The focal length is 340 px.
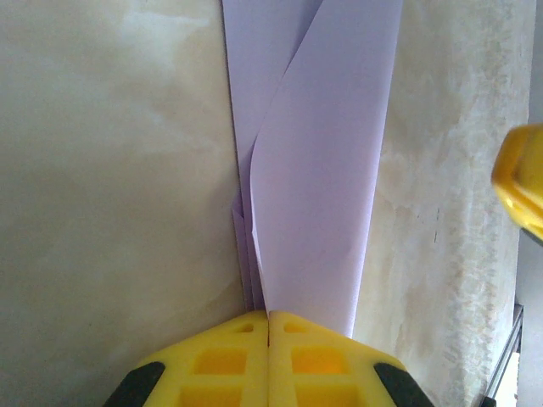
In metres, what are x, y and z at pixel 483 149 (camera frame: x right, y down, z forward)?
(0.176, -0.046, 0.268)

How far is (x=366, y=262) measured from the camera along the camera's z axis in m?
0.142

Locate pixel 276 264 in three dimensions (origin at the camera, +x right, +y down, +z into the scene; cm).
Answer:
(0.3, 1.6, 9.2)

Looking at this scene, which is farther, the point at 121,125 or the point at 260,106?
the point at 260,106

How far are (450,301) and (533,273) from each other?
36.8 cm

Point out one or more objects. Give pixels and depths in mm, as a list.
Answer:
- table (110, 195): 65 mm
- paper plane (322, 186): 100 mm

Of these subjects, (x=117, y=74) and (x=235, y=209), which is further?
(x=235, y=209)

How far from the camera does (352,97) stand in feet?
0.344

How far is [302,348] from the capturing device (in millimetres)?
71

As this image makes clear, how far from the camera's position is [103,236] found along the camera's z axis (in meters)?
0.065

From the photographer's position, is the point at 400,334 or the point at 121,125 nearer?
the point at 121,125

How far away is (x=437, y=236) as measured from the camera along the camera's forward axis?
0.671 feet

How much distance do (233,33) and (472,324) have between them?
315mm

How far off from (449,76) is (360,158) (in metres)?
0.135

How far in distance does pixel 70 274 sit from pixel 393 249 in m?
0.139

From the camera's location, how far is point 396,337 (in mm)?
172

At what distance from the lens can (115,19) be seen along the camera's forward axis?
63 millimetres

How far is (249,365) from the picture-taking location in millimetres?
64
